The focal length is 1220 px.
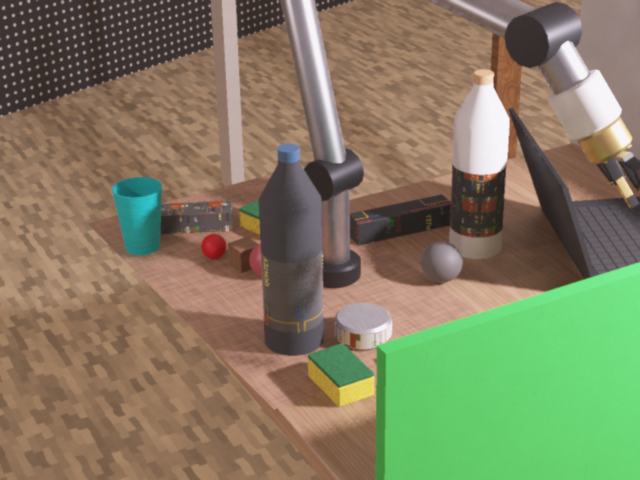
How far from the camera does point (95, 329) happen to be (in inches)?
132.25

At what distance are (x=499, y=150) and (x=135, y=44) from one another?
11.294 ft

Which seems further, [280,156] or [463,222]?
[463,222]

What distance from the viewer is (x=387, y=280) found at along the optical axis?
1965 millimetres

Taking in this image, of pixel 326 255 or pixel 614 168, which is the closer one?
pixel 614 168

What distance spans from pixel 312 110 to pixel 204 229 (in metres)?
0.38

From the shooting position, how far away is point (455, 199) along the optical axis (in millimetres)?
2000

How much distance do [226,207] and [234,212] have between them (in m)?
0.07

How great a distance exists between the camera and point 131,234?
6.668 feet

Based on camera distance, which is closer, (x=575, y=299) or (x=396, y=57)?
(x=575, y=299)

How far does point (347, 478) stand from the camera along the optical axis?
60.02 inches

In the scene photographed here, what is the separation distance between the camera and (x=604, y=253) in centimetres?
200.7

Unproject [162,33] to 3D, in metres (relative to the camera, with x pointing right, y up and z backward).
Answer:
(-0.678, 0.889, -5.232)

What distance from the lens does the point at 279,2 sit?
5.69 m

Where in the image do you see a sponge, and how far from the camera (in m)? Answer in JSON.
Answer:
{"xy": [341, 374], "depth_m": 1.662}

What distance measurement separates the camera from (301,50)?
1813mm

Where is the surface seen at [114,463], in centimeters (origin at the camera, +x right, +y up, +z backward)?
(-47.9, -52.1, -283.5)

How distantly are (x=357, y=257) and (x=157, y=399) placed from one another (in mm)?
1251
